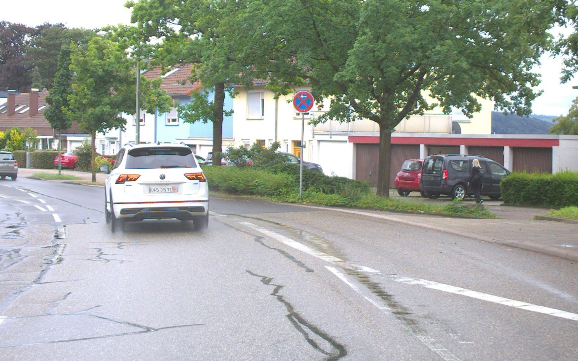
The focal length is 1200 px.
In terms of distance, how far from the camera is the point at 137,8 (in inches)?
1819

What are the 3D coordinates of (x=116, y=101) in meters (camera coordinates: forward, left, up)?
(53.76, 7.71, 3.51)

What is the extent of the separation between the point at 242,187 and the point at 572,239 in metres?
18.4

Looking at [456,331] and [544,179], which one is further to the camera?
[544,179]

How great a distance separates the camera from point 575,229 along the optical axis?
21181 millimetres

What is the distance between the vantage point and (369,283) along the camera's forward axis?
541 inches

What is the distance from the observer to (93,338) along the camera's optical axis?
998 centimetres

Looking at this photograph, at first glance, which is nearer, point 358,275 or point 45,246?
point 358,275

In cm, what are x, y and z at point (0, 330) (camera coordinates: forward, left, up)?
(1045, 251, -129)

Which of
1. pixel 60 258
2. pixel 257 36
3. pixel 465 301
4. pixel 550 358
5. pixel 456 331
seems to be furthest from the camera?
pixel 257 36

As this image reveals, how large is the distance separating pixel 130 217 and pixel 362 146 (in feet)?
118

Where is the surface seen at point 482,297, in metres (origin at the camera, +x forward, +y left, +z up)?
(12.09, -1.94, -1.17)

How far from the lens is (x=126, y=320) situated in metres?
11.0

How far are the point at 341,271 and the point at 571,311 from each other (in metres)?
4.16

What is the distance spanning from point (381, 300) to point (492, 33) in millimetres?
21758

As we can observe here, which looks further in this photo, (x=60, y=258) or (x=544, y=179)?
(x=544, y=179)

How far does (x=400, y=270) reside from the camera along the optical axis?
14.9 metres

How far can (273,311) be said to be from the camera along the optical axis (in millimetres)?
11501

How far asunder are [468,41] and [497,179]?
12297mm

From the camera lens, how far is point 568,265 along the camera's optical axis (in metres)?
15.0

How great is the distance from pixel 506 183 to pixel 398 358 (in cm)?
3572

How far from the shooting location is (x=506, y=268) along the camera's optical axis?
48.6 ft

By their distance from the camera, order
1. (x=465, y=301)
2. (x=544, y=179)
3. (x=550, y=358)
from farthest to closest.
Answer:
1. (x=544, y=179)
2. (x=465, y=301)
3. (x=550, y=358)
